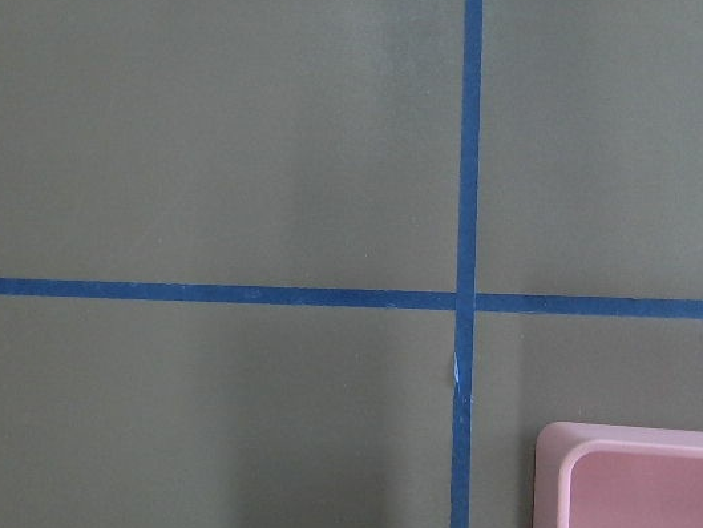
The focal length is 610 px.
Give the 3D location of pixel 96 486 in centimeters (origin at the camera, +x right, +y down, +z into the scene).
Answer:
(-14.6, 12.7, 35.5)

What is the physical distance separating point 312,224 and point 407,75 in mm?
101

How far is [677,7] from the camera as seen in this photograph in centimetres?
33.7

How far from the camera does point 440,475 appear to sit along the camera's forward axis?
0.332 m

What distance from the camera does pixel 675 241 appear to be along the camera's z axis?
32.7 cm

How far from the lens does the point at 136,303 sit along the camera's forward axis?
1.187 ft

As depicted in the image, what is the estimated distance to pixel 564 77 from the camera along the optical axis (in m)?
0.342

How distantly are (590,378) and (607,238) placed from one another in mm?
76

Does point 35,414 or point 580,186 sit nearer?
point 580,186

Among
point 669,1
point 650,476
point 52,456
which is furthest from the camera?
point 52,456

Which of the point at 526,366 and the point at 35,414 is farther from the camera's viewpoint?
the point at 35,414

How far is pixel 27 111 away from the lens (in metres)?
0.381

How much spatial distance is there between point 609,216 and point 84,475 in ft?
1.082

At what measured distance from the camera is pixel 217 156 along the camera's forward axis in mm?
363

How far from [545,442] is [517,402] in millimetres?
36

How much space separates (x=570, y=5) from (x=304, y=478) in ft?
0.997

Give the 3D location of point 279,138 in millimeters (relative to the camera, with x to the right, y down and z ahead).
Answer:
(-42, -73, 360)

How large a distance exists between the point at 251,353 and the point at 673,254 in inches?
9.35

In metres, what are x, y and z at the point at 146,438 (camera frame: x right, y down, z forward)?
(-0.117, 0.099, 0.354)

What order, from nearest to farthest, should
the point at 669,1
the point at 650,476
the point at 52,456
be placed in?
the point at 650,476
the point at 669,1
the point at 52,456

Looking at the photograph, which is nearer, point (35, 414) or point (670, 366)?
point (670, 366)

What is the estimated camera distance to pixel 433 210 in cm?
34.5

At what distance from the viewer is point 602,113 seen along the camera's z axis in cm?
33.7
